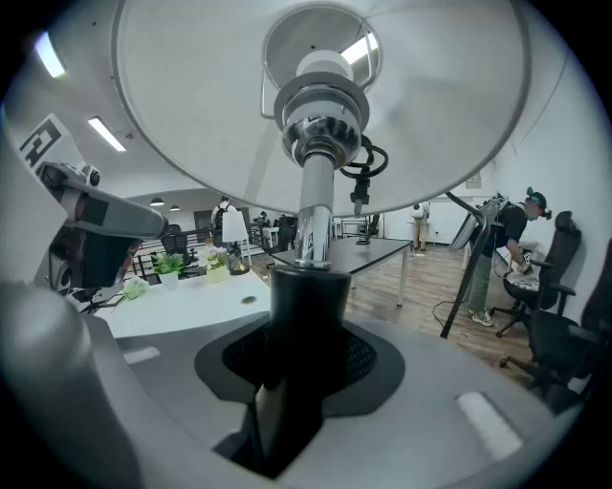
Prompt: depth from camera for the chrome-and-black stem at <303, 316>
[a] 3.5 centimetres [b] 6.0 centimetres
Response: b

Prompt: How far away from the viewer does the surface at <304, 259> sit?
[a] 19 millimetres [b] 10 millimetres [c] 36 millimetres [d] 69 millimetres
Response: d

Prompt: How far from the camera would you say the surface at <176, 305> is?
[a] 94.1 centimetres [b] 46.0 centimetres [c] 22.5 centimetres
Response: b

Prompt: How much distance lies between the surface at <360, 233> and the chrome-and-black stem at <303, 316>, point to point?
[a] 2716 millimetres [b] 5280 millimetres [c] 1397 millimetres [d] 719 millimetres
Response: b

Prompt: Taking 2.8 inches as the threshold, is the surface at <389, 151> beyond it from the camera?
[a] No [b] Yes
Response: b

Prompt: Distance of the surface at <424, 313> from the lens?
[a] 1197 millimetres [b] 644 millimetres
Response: a

